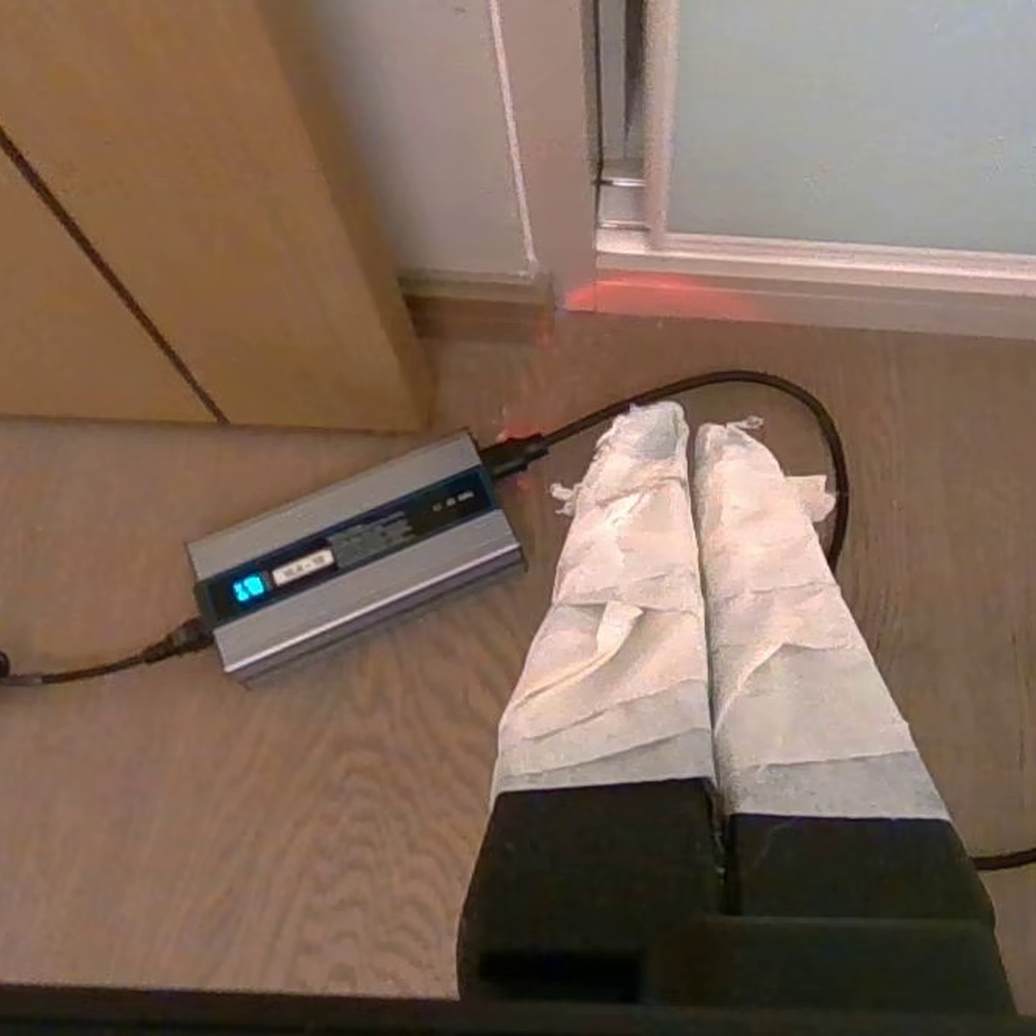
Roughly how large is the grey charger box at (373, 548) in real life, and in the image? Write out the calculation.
Physical size ~ 22.6 cm
Opposite edges: (204, 618), (498, 497)
Size in the image = sqrt((498 - 204)**2 + (618 - 497)**2) = 318 px
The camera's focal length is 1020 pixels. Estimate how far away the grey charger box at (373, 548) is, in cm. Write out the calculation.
Distance = focal length * physical size / size in the image = 1020 * 22.6 / 318 = 72.5 cm
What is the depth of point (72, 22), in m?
0.460
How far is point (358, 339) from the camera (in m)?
0.695
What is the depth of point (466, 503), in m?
0.754
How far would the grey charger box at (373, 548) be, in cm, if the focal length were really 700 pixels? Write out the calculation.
Distance = focal length * physical size / size in the image = 700 * 22.6 / 318 = 49.7 cm
